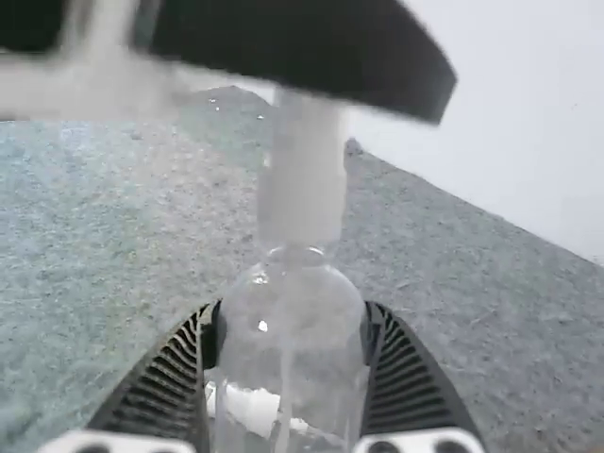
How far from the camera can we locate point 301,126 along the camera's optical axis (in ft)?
0.31

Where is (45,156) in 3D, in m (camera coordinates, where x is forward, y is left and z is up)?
(0.423, 0.263, 0.071)

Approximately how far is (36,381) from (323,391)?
0.20 metres

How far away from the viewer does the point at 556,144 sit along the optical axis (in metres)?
0.40

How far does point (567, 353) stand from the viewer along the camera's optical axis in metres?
0.32

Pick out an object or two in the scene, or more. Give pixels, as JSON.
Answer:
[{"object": "clear bottle", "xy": [292, 367]}]

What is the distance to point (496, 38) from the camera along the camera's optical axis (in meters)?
0.41

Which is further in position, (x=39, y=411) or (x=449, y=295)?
(x=449, y=295)

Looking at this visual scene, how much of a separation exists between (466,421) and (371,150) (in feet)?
1.62

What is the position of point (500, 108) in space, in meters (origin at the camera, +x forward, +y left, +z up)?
(0.426, -0.189, 0.119)

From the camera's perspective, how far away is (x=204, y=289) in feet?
1.02

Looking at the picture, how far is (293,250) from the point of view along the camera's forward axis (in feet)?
0.35

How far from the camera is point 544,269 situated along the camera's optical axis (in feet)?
1.28

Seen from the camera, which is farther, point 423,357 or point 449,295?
point 449,295

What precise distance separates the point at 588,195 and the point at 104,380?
425 mm

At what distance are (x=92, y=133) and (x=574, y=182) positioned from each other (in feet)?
1.63

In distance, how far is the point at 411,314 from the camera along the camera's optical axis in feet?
1.07
